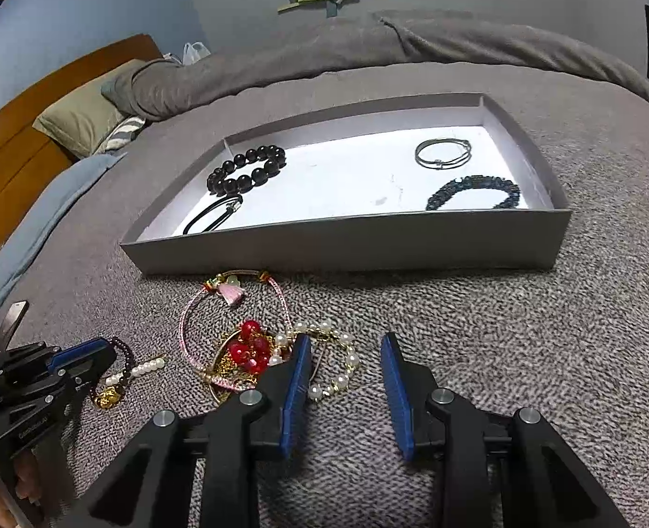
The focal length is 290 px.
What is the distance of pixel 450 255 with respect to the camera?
0.124 m

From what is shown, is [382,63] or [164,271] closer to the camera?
[164,271]

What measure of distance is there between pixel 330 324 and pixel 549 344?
0.326 ft

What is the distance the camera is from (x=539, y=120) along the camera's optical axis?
0.231 m

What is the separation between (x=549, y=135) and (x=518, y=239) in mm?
207

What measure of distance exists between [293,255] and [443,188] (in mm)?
107

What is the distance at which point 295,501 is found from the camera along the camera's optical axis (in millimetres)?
78

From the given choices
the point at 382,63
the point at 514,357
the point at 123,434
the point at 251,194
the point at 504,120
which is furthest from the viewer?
the point at 382,63

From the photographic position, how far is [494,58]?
44.3cm

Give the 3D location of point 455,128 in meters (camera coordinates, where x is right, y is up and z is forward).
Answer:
(0.123, 0.131, 0.235)

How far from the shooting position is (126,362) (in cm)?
15.0

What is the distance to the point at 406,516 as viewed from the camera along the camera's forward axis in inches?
2.59

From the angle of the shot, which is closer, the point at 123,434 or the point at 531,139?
the point at 123,434

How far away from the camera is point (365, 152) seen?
24.3 centimetres

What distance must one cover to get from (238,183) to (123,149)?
84.5cm

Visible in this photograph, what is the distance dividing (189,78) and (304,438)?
1.105 meters

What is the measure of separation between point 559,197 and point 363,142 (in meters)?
0.193

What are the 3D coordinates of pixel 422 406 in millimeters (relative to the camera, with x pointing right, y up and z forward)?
(28, -41, 72)

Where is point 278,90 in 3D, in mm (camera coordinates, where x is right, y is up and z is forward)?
(-108, 390, 566)

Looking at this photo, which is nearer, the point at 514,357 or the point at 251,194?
the point at 514,357

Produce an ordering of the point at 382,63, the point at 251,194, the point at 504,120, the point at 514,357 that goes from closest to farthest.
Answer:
the point at 514,357
the point at 504,120
the point at 251,194
the point at 382,63

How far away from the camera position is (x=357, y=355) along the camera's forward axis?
0.385 feet

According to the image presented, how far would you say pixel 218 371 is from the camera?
12.8cm
